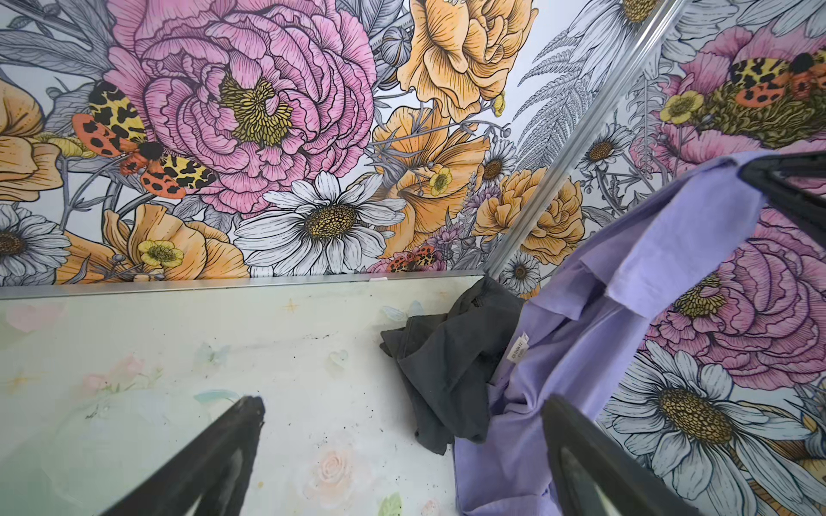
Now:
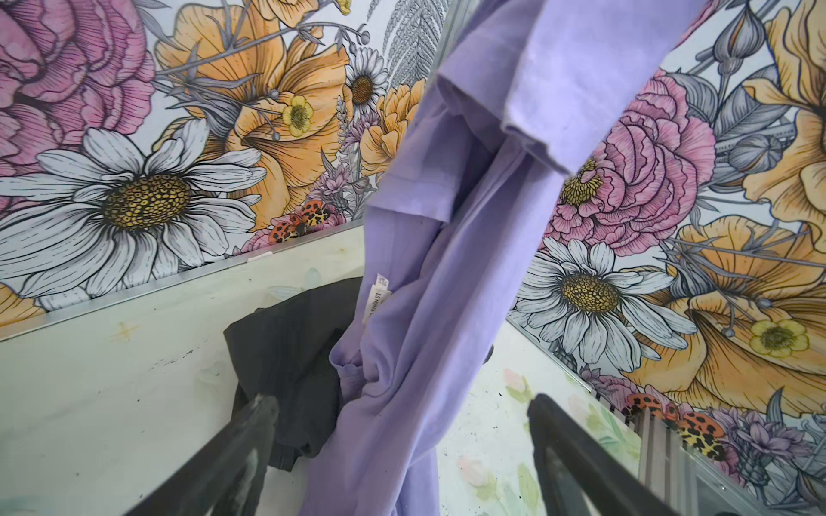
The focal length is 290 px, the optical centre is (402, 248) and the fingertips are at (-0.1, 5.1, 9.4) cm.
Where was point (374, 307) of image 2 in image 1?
[516, 351]
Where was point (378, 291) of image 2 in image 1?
[521, 341]
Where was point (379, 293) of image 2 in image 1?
[521, 343]
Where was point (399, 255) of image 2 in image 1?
[539, 327]
